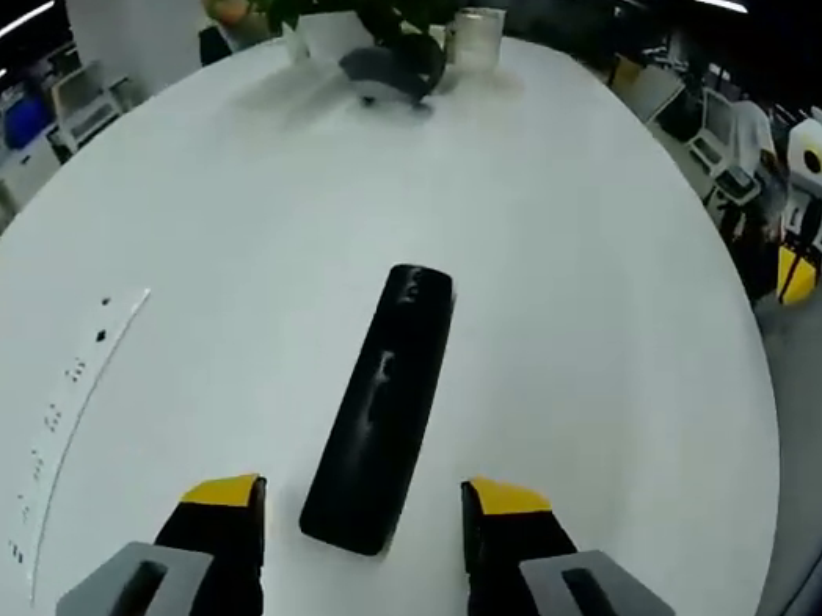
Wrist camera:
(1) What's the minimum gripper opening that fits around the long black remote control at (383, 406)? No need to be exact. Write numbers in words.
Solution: forty-one millimetres
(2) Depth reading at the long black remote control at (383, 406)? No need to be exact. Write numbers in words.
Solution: one hundred forty-seven millimetres
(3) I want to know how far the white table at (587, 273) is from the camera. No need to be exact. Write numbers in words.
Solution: two hundred millimetres
